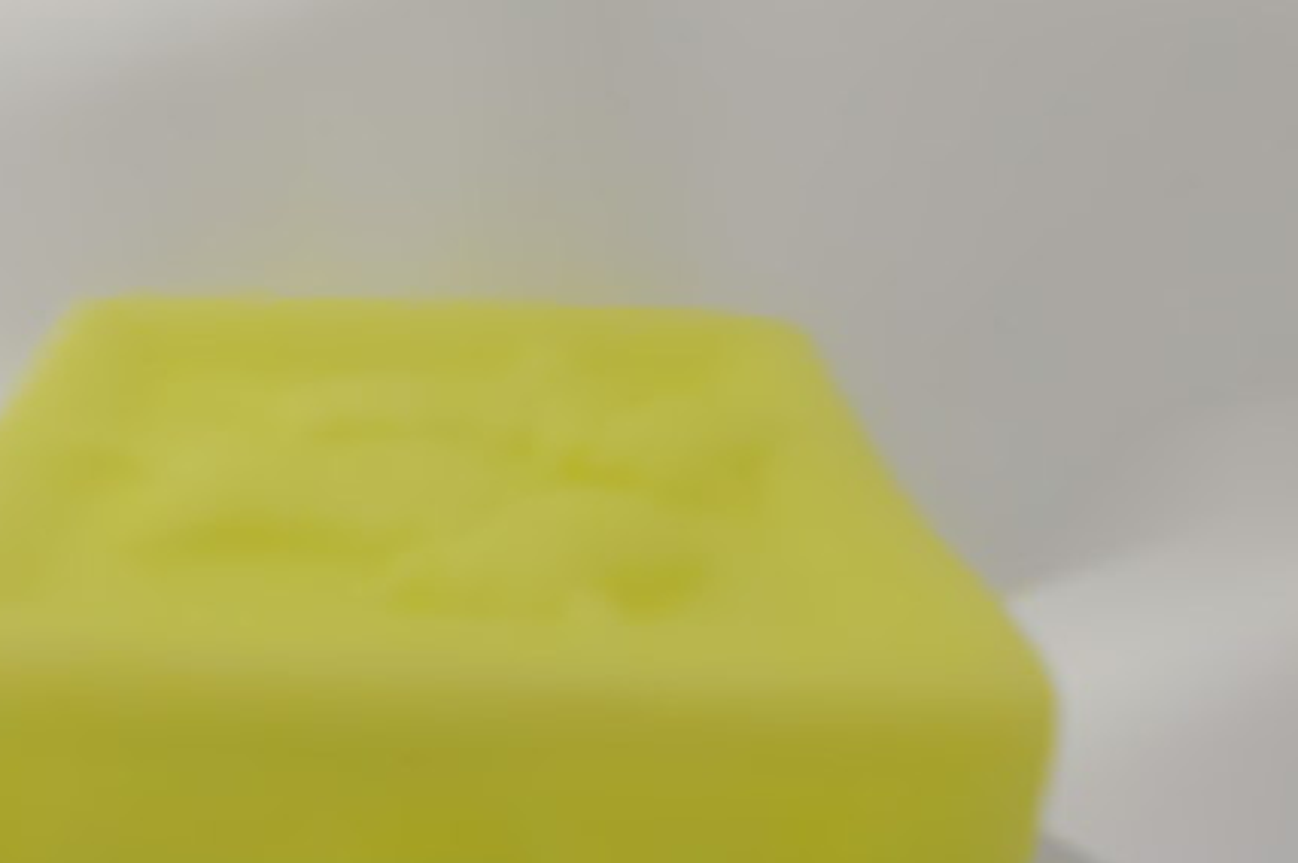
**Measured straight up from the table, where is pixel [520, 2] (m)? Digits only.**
0.000

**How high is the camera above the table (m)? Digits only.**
0.135

